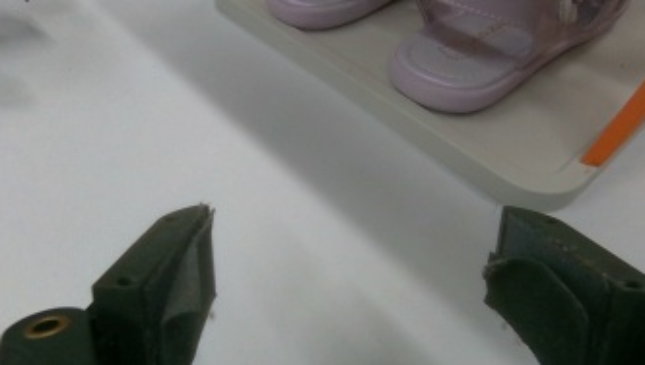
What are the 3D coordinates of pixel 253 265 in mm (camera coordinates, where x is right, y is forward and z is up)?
(-26, 155, -31)

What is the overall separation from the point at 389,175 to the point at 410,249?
0.04m

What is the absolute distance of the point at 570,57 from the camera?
0.723ft

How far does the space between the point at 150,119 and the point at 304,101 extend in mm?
75

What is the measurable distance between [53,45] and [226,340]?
0.692ft

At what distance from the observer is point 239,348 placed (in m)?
0.14

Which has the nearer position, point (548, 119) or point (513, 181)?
point (513, 181)

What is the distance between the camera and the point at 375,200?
173mm

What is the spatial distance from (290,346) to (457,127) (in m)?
0.12

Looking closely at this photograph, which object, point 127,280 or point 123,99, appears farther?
point 123,99

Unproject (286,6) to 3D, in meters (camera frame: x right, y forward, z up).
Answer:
(-0.019, 0.227, 0.093)

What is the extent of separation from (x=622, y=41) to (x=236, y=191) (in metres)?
0.22

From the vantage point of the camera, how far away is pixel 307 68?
0.743 ft

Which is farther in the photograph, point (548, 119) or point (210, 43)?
point (210, 43)

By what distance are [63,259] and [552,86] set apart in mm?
226

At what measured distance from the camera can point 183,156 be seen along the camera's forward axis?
18.8 centimetres

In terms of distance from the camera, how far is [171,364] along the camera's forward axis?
0.234 feet

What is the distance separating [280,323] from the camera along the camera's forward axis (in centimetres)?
14.1

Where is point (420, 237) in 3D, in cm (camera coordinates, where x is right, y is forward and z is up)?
(3.7, 16.2, -2.1)

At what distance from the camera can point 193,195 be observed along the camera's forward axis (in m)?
0.17

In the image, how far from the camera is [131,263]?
0.231 feet

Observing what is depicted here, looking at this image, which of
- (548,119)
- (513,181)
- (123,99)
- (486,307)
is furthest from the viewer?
(123,99)

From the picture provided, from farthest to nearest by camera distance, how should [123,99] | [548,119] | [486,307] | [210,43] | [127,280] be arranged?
1. [210,43]
2. [123,99]
3. [548,119]
4. [486,307]
5. [127,280]
